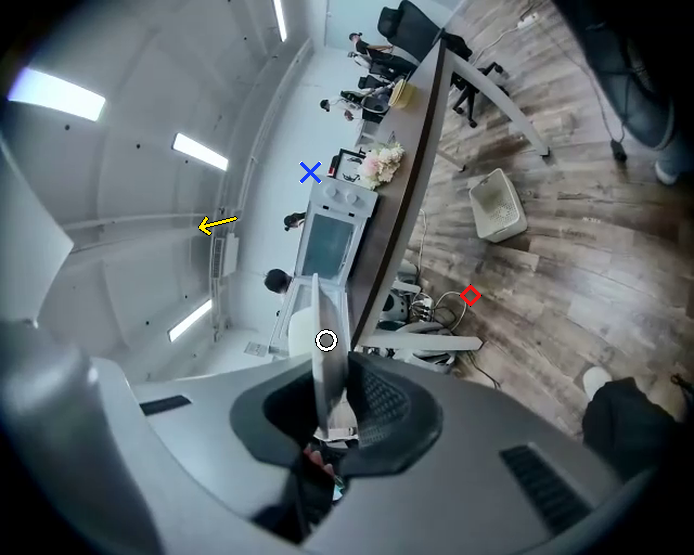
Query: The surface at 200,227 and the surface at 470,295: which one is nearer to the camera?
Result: surface at 470,295
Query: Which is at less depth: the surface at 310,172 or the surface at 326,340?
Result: surface at 326,340
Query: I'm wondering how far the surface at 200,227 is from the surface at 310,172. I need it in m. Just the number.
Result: 2.66
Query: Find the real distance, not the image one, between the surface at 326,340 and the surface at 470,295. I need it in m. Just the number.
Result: 1.15
